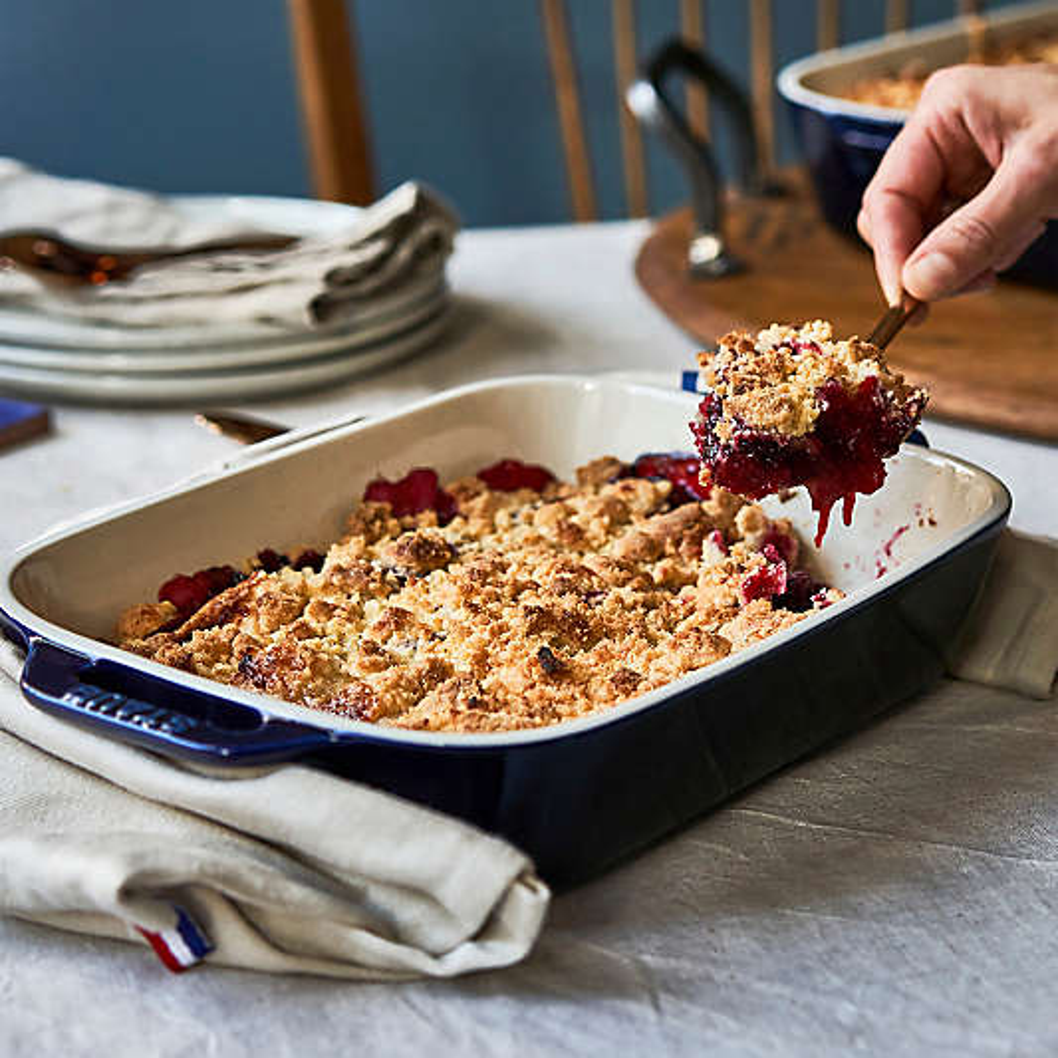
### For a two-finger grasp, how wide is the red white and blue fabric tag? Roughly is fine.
2 cm

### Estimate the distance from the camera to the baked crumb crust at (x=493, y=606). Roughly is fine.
75 cm

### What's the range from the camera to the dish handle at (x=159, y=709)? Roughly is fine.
66 cm

